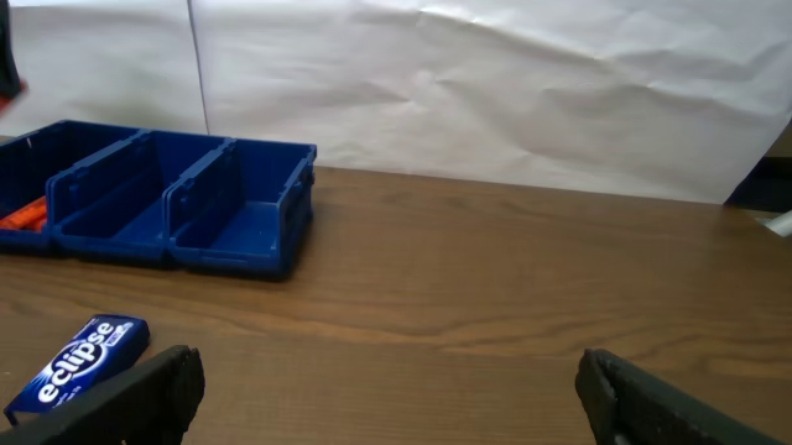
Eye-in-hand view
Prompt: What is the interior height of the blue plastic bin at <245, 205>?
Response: 3.2 in

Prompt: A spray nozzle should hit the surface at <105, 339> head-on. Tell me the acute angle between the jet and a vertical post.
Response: 7°

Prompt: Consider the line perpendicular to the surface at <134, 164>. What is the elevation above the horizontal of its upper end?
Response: 2°

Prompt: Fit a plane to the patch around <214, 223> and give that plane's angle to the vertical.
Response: 2°

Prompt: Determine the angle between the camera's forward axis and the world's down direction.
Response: 60°

